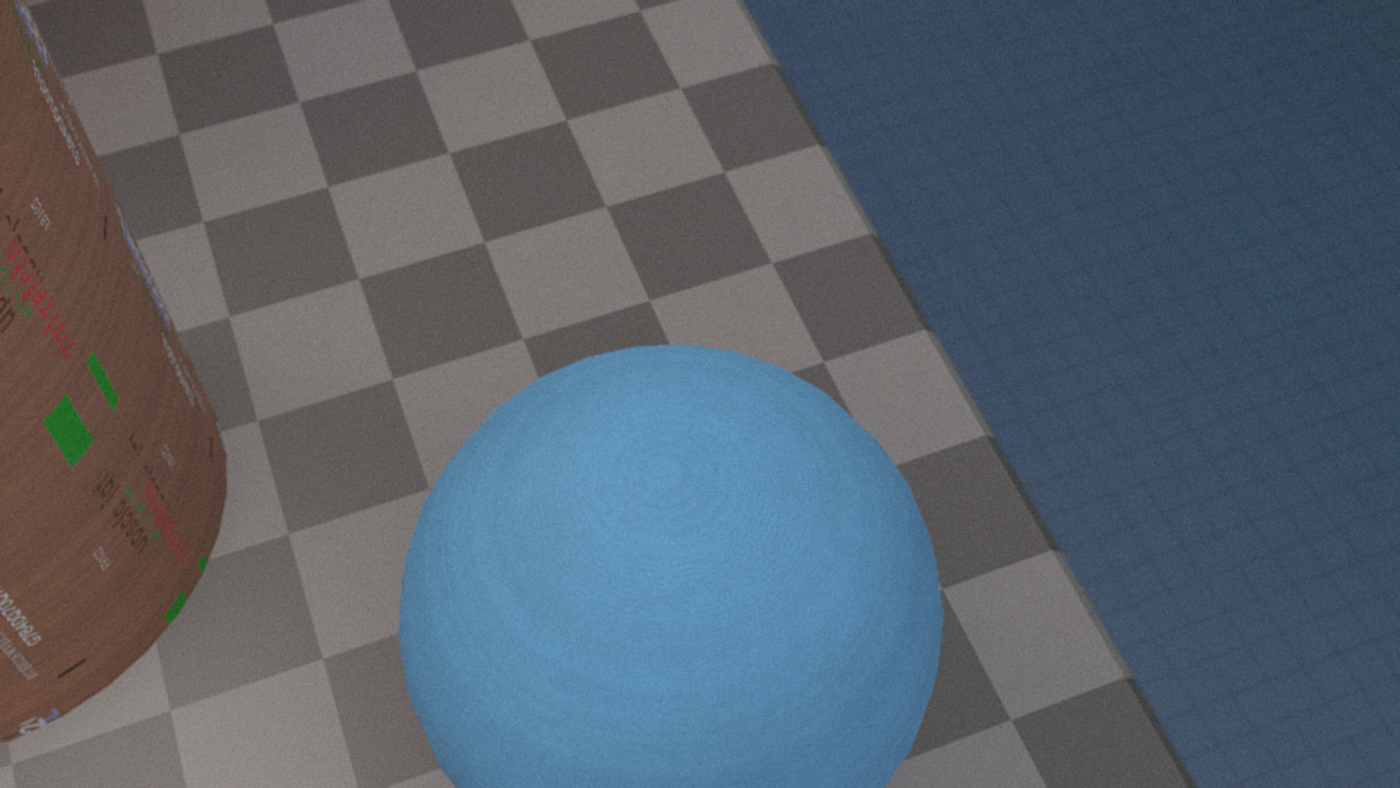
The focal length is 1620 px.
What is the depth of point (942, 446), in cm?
25.4
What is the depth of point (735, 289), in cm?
27.2
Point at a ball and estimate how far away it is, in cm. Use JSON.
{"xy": [670, 586], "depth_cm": 16.9}
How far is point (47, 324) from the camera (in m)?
0.182
